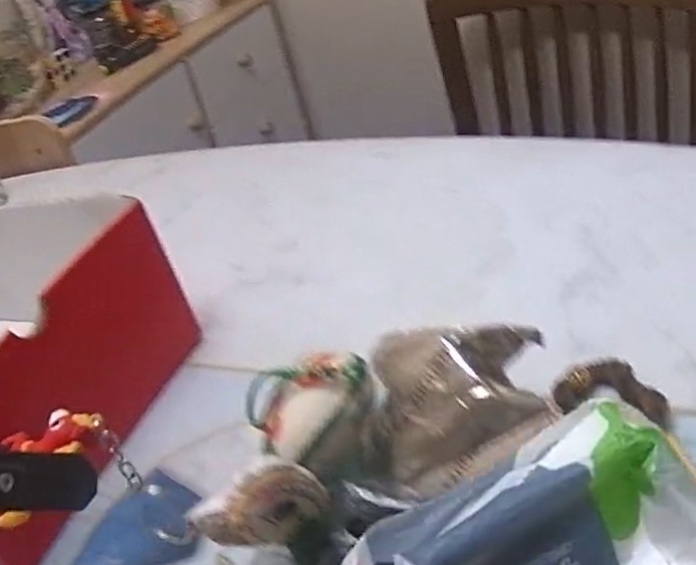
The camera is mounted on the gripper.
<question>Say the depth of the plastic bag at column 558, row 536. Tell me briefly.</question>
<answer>In camera coordinates, the plastic bag at column 558, row 536 has a depth of 0.146m.</answer>
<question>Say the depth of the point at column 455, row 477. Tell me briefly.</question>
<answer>In camera coordinates, the point at column 455, row 477 has a depth of 0.313m.</answer>
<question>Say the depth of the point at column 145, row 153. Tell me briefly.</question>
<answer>In camera coordinates, the point at column 145, row 153 has a depth of 1.044m.</answer>
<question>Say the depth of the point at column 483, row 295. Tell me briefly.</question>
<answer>In camera coordinates, the point at column 483, row 295 has a depth of 0.456m.</answer>
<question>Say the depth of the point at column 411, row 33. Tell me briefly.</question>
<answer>In camera coordinates, the point at column 411, row 33 has a depth of 1.288m.</answer>
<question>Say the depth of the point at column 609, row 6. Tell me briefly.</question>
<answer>In camera coordinates, the point at column 609, row 6 has a depth of 1.080m.</answer>
